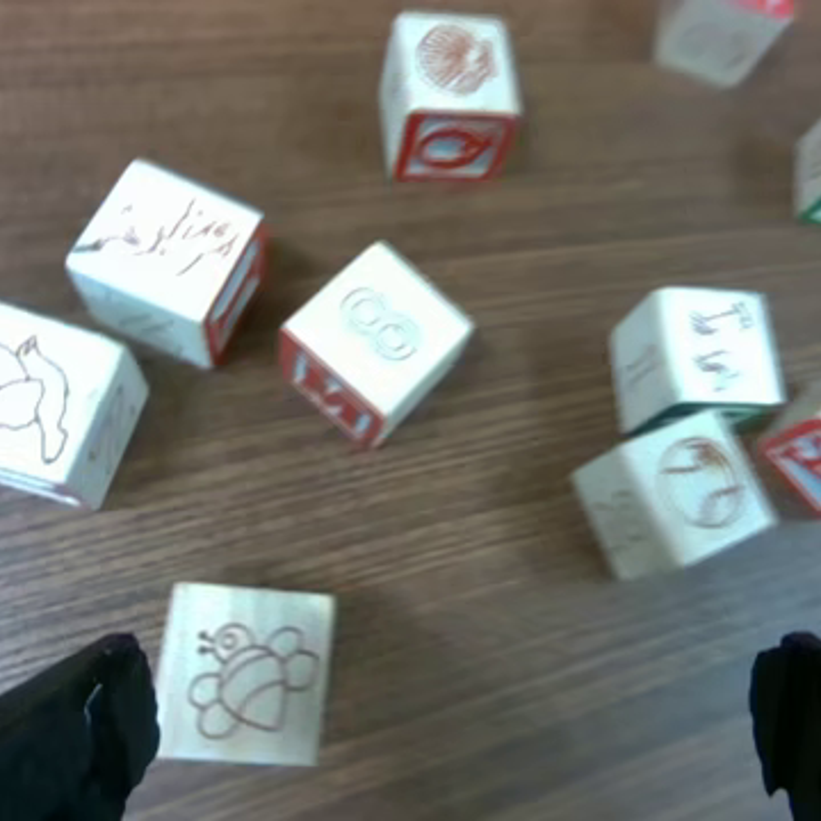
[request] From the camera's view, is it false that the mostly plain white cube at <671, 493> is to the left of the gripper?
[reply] Yes.
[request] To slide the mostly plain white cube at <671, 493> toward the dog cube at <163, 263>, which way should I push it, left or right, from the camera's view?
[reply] Left.
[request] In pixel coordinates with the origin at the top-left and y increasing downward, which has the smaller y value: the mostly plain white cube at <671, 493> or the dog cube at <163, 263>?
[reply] The dog cube.
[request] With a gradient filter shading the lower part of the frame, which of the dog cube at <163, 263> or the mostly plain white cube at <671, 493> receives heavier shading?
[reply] The mostly plain white cube.
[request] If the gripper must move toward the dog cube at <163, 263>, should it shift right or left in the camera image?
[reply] Left.
